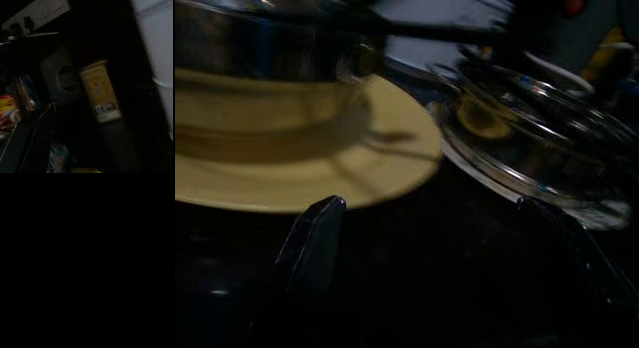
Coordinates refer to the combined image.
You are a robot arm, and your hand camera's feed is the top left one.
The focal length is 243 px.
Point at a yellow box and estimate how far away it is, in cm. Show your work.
Pixel: (101, 93)
Opposite edges: (91, 64), (108, 122)
Span in pixels = sqrt((108 - 91)**2 + (122 - 64)**2) = 60 px
Physical span ~ 15.0 cm
Distance from the camera = focal length * physical span / span in pixels = 243 * 15.0 / 60 = 60.8 cm
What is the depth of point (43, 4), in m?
0.73
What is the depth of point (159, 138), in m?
0.43
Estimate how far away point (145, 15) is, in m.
0.32
